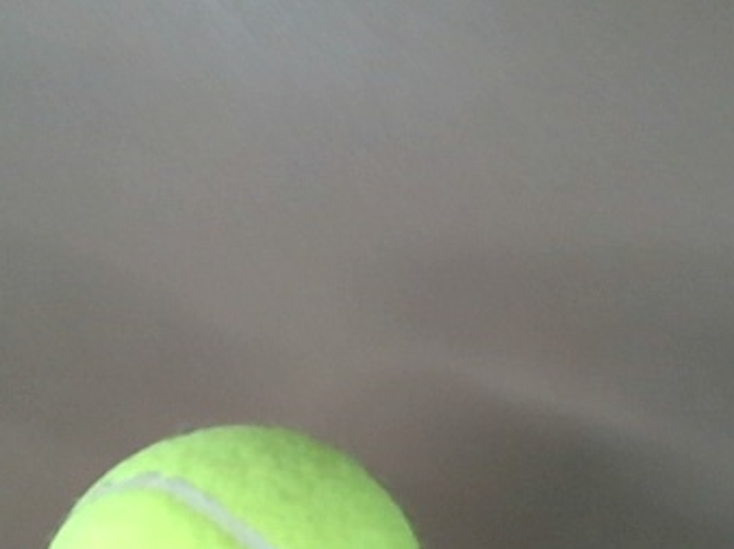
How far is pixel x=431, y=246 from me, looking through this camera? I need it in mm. ~258 millimetres.
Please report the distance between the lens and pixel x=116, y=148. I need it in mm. ~271 millimetres.
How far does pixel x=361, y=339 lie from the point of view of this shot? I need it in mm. ~265 millimetres.
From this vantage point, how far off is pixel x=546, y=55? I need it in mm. ~245 millimetres.
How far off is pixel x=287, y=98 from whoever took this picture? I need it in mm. ~259 millimetres.
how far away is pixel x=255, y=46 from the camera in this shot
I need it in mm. ~259 millimetres.
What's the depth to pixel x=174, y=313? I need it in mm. ~275 millimetres.
